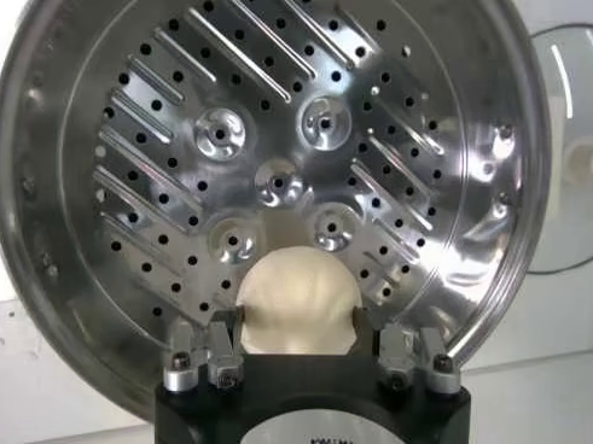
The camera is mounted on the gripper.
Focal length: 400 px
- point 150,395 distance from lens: 21.2cm
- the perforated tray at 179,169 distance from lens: 25.9cm
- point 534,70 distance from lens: 22.1cm
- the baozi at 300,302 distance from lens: 23.3cm
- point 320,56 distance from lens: 26.2cm
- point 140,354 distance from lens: 24.1cm
